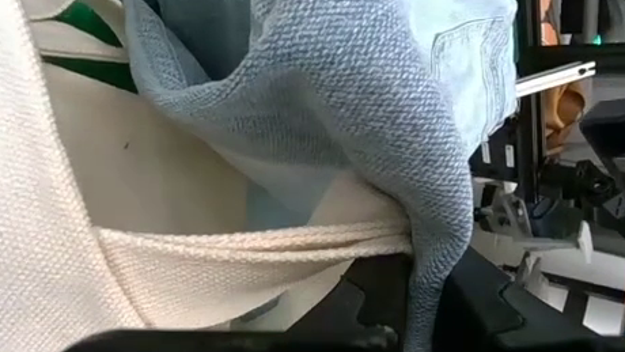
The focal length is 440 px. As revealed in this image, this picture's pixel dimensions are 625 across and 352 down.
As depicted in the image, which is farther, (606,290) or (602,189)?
(606,290)

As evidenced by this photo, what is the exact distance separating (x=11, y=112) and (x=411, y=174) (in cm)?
8.6

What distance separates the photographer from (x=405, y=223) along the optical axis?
90mm

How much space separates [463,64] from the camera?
1.470 feet

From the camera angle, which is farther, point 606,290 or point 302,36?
point 606,290

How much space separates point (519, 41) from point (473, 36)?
0.25m

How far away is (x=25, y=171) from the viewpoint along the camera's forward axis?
10.1cm

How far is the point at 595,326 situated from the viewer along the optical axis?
2.54 m

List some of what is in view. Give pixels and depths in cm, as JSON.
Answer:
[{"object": "cream tote strap", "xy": [246, 243], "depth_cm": 9.7}]

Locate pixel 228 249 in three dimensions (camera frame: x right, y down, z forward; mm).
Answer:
(-18, 16, 99)

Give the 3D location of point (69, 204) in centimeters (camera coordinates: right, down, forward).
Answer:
(-5.3, 0.6, 10.3)

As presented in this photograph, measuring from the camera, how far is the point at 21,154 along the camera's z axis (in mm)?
101

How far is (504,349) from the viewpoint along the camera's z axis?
0.163 feet

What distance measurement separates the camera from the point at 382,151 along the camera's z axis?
0.08 m

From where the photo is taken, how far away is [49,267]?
4.14 inches

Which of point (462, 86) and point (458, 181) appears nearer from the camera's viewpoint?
point (458, 181)

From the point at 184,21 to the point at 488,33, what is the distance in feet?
1.26

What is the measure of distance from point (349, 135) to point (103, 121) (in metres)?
0.16
